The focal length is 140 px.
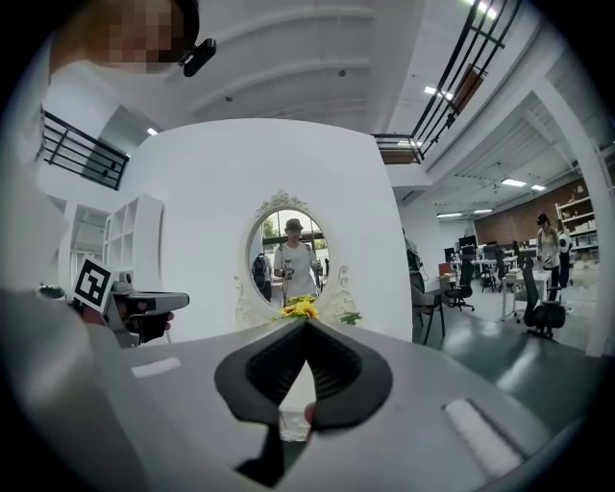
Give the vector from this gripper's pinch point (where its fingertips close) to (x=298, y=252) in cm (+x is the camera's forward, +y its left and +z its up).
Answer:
(67.0, 4.4, 1.4)

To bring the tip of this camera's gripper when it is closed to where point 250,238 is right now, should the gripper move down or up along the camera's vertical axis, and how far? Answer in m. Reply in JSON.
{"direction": "up", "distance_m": 0.088}

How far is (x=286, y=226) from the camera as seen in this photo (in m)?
0.795

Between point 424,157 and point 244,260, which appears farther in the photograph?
point 424,157

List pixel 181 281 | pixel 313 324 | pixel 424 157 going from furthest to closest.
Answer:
pixel 424 157 > pixel 181 281 > pixel 313 324

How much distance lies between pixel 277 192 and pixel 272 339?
796 mm

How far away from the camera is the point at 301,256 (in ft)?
2.533

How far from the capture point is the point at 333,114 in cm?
370.1

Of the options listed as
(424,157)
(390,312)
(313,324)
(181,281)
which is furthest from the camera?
(424,157)

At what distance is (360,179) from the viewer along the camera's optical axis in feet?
2.638

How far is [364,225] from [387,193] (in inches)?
10.60

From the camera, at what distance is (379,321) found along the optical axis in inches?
27.19

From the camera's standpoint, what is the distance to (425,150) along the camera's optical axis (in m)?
2.246

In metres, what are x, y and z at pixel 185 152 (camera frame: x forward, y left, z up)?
(0.975, 1.135, 0.866)

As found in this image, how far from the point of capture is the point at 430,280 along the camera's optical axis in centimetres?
315.1

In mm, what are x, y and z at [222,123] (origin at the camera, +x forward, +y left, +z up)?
(992, 789, 1127)

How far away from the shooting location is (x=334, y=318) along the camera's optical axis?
69.0cm

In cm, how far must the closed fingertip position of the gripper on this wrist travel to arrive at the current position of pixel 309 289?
65.9

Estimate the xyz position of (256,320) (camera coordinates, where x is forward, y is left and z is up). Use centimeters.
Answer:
(72.0, 28.3, -41.4)

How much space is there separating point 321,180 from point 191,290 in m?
1.070

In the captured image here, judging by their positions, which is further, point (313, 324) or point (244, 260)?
point (244, 260)

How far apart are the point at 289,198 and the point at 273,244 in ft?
0.882

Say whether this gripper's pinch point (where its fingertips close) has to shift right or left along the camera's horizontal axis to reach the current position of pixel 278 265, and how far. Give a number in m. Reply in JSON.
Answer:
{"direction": "left", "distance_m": 0.154}

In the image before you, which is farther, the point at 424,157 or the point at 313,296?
the point at 424,157

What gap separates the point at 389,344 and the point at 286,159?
100.0cm

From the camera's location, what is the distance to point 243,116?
341.6cm

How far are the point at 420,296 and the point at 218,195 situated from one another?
234.6 centimetres
